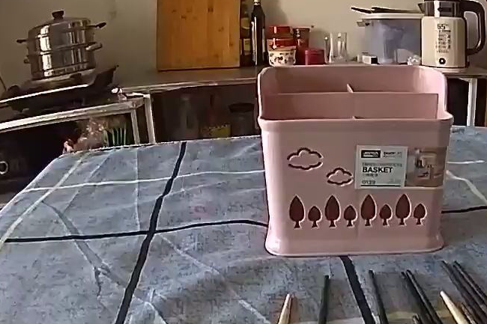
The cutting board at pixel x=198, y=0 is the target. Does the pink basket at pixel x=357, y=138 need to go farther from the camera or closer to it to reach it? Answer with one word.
Farther.

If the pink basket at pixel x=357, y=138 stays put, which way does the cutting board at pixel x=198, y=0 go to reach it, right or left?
Right.

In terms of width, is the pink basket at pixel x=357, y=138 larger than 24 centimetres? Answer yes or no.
No.

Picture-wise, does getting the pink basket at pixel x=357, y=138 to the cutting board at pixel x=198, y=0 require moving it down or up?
Up.

